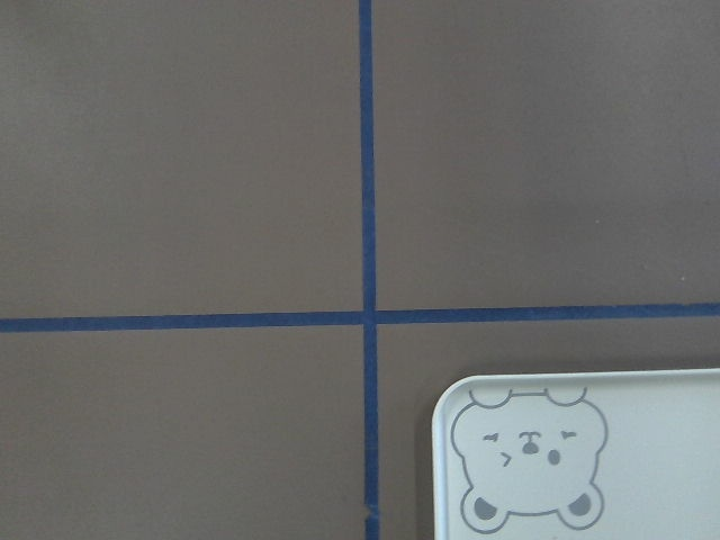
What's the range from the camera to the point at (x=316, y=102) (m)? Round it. 0.40 meters
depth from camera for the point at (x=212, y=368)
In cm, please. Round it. 38 centimeters
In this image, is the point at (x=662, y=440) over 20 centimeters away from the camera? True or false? True
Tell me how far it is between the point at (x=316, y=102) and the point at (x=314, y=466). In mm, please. 271 millimeters
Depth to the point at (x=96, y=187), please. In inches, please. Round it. 15 inches
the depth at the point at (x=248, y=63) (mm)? 406 millimeters
